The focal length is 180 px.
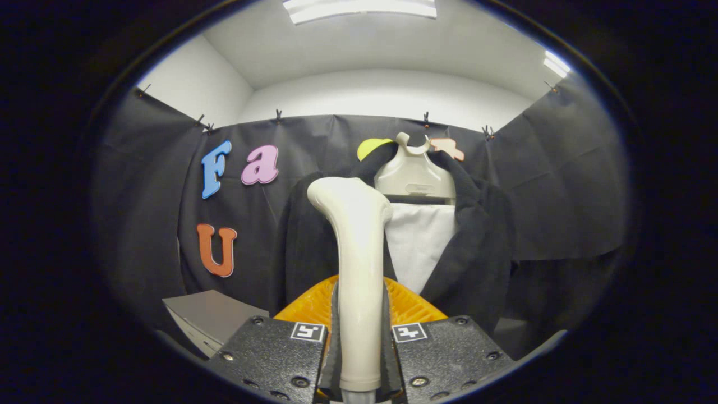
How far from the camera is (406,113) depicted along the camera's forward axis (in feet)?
2.946

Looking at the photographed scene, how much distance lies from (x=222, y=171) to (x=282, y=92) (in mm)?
984

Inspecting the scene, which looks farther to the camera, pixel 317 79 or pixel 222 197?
pixel 317 79

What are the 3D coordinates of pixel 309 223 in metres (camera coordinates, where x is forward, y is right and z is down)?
(0.239, -0.075, 0.030)

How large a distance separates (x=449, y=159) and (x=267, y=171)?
73.8 cm

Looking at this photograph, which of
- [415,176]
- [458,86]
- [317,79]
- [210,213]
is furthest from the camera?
[317,79]

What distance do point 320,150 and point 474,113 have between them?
0.999 meters

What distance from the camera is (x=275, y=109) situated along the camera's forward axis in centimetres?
107.3

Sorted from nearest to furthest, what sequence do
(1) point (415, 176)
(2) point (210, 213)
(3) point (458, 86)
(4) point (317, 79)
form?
(1) point (415, 176), (2) point (210, 213), (3) point (458, 86), (4) point (317, 79)

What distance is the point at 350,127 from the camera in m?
0.792

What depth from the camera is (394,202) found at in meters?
0.264

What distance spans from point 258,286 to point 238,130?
0.961m

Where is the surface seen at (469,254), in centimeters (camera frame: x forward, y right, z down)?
(20.3, 14.1, 7.7)

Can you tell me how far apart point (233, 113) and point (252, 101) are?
227mm

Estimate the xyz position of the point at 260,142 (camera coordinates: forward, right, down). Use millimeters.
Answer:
(758, -526, -358)

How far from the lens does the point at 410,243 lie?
0.230 metres

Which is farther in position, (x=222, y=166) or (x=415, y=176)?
(x=222, y=166)

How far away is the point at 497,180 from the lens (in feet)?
2.361

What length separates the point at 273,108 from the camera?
3.551 ft

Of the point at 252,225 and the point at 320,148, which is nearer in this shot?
the point at 252,225

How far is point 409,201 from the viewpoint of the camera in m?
0.264

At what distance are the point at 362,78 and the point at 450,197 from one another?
1.309 meters

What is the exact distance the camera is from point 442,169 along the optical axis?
0.280 metres
